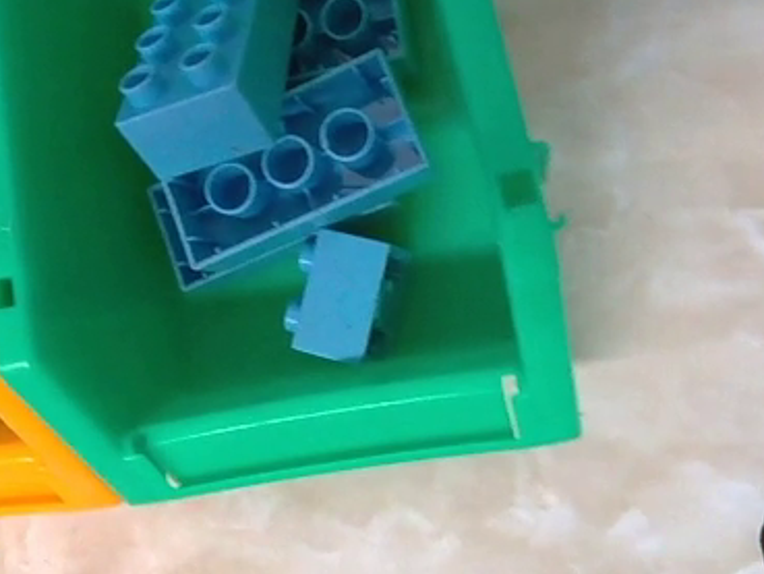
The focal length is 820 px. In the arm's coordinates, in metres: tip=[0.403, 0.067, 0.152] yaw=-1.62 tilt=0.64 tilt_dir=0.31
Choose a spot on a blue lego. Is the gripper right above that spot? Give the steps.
Blue lego: pixel (338, 322)
Where the gripper would land: (480, 415)
Offset right in the picture ≈ -0.036 m
Offset up in the picture ≈ 0.021 m
Picture right, in the arm's axes = (cos(yaw), sin(yaw)) = (cos(-1.62), sin(-1.62)) = (-0.049, -0.999)
Picture up, in the arm's axes = (-sin(yaw), cos(yaw)) = (0.999, -0.049)
Move = offset right · picture right + offset up · picture up = -0.036 · (-0.049, -0.999) + 0.021 · (0.999, -0.049) = (0.023, 0.035) m
Target = tip + move = (0.403, 0.067) + (0.023, 0.035) = (0.426, 0.102) m
Length of the move = √(0.023² + 0.035²) = 0.042 m
Lined up (within 0.02 m)? 0.042 ≥ 0.02, so no
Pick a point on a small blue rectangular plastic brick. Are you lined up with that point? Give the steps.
Small blue rectangular plastic brick: pixel (206, 88)
Where the gripper would land: (480, 415)
Offset right in the picture ≈ -0.053 m
Offset up in the picture ≈ 0.072 m
Picture right, in the arm's axes = (cos(yaw), sin(yaw)) = (cos(-1.62), sin(-1.62)) = (-0.049, -0.999)
Picture up, in the arm's axes = (-sin(yaw), cos(yaw)) = (0.999, -0.049)
Move = offset right · picture right + offset up · picture up = -0.053 · (-0.049, -0.999) + 0.072 · (0.999, -0.049) = (0.075, 0.049) m
Target = tip + move = (0.403, 0.067) + (0.075, 0.049) = (0.478, 0.116) m
Length of the move = √(0.075² + 0.049²) = 0.090 m
Lined up (within 0.02 m)? 0.090 ≥ 0.02, so no
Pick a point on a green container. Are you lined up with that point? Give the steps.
Green container: pixel (183, 394)
Where the gripper would land: (480, 415)
Offset right in the picture ≈ -0.085 m
Offset up in the picture ≈ 0.002 m
Picture right, in the arm's axes = (cos(yaw), sin(yaw)) = (cos(-1.62), sin(-1.62)) = (-0.049, -0.999)
Picture up, in the arm's axes = (-sin(yaw), cos(yaw)) = (0.999, -0.049)
Move = offset right · picture right + offset up · picture up = -0.085 · (-0.049, -0.999) + 0.002 · (0.999, -0.049) = (0.006, 0.085) m
Target = tip + move = (0.403, 0.067) + (0.006, 0.085) = (0.409, 0.152) m
Length of the move = √(0.006² + 0.085²) = 0.085 m
Lined up (within 0.02 m)? 0.085 ≥ 0.02, so no
